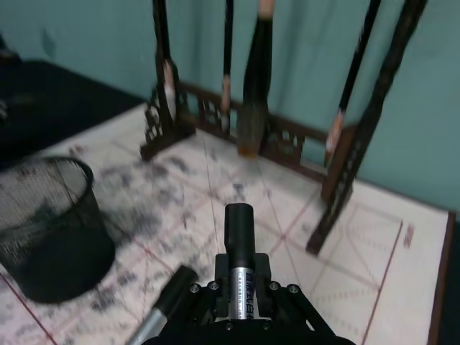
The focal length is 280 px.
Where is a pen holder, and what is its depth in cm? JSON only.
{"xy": [47, 230], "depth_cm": 18.8}
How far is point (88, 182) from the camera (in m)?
0.215
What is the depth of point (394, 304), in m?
0.240
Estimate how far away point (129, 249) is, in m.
0.280
